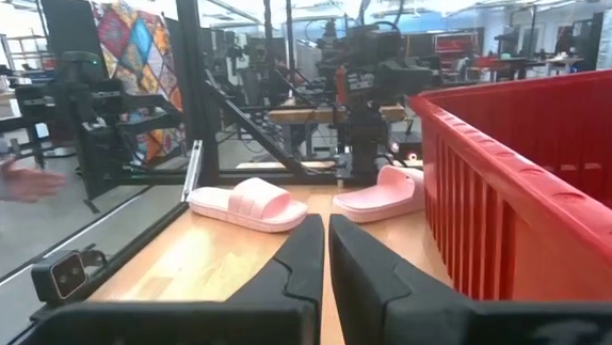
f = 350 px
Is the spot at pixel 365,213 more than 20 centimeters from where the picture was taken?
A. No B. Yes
B
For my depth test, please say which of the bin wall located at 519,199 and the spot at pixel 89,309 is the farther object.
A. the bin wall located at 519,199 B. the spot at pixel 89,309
A
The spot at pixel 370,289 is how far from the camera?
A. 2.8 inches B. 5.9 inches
A
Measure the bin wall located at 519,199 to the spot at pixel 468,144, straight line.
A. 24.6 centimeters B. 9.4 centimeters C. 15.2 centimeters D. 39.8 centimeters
B
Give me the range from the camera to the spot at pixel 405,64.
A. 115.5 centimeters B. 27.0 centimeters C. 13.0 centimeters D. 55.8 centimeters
D
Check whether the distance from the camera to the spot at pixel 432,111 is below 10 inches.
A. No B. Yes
A
